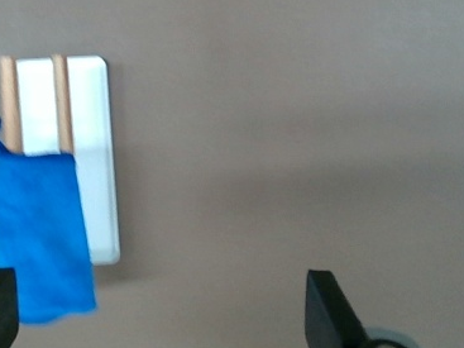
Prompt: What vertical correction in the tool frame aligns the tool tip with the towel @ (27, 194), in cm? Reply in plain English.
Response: For the arm to point straight at the towel @ (27, 194), its up/down shift in the gripper frame is 3.0 cm down.

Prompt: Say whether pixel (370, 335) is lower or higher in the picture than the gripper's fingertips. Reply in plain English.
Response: Pixel (370, 335) is lower in the picture.

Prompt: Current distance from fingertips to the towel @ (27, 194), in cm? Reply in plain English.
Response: The separation between the fingertips and the towel @ (27, 194) measures 29.3 cm.

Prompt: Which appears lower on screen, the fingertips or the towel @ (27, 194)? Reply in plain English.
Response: The fingertips are lower in the picture.

